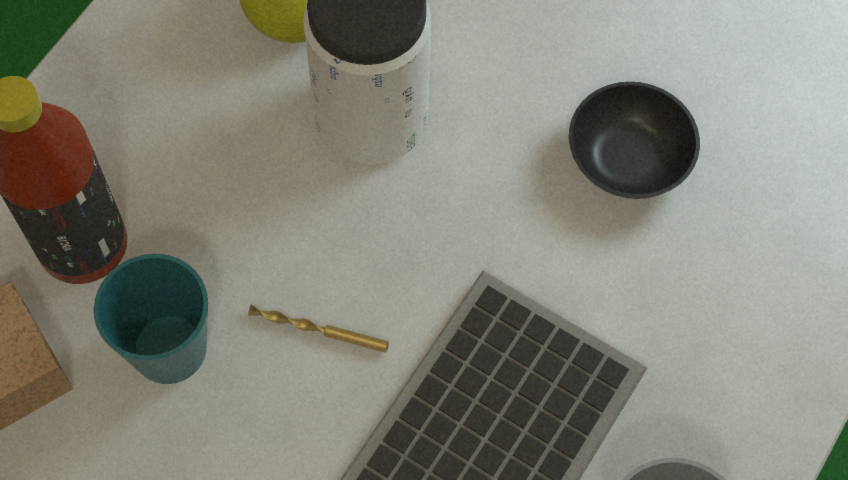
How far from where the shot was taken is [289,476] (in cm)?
95.2

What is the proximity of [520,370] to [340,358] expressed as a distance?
12.3cm

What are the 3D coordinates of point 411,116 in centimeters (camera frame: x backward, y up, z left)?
(-99.9, 8.5, 0.9)

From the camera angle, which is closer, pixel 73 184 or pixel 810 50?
pixel 73 184

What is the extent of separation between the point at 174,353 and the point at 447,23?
0.349m

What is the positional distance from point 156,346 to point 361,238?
160 mm

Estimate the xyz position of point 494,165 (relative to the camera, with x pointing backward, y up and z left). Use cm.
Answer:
(-104.7, 5.4, -5.1)

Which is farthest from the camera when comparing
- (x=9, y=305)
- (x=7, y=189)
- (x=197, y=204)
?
(x=197, y=204)

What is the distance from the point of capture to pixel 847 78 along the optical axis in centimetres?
108.1

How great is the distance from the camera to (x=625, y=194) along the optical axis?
100.7cm

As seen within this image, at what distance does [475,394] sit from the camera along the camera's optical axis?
95.9cm

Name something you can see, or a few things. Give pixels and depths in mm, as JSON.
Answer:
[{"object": "cup", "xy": [155, 316], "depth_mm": 988}, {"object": "bowl", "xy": [634, 140], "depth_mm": 1053}]

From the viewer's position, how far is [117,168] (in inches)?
41.03

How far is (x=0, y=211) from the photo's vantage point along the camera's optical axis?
1027 millimetres

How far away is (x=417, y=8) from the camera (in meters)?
0.922

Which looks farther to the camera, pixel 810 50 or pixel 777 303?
pixel 810 50

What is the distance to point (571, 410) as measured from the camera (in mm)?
959

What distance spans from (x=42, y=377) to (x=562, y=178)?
38.6 centimetres
